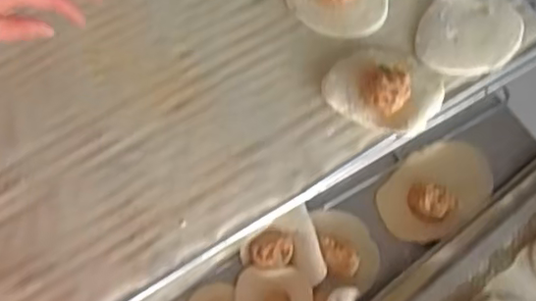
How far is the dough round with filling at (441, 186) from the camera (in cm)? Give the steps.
Opposite edges: (392, 234), (478, 149)
Real span: about 12.9 cm
Apparent span = sqrt((478 - 392)^2 + (234 - 149)^2) = 121 px
Focal length: about 590 px
Depth = focal length * real span / apparent span = 590 * 12.9 / 121 = 62.9 cm
